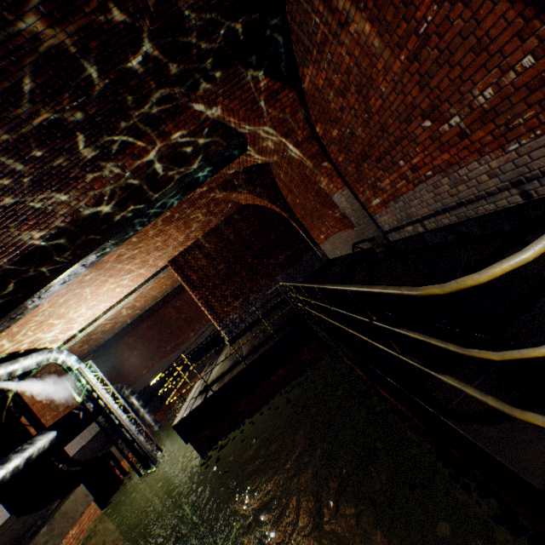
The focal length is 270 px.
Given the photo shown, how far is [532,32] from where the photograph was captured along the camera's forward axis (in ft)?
6.81

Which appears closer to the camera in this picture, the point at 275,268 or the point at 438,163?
the point at 438,163

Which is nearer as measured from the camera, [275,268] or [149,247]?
[149,247]

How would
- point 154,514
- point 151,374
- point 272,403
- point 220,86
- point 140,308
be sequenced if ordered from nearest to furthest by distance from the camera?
point 220,86 → point 272,403 → point 154,514 → point 140,308 → point 151,374

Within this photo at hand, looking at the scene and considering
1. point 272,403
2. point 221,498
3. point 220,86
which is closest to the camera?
point 220,86

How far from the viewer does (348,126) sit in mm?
4543

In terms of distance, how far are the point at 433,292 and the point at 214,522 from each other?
1479cm

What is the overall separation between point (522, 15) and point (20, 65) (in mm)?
4224

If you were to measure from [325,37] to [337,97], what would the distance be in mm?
797

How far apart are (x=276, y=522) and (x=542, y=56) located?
11107 millimetres

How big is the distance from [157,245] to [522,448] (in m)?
9.26

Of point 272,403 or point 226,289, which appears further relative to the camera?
point 226,289

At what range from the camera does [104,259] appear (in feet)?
23.0

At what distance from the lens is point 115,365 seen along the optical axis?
1938 cm

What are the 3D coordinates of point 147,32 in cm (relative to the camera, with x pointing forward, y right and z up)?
(304, -139, 267)

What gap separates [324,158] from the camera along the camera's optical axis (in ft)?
19.1

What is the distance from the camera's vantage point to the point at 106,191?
4699 millimetres

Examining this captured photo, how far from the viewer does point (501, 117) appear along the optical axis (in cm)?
262

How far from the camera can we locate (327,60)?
3973 mm

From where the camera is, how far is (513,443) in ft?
5.72

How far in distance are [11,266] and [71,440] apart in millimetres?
12631

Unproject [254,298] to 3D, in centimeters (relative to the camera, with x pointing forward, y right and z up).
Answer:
(1053, -71, -100)

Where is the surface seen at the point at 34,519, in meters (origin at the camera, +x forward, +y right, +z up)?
(8.98, -7.84, -8.12)
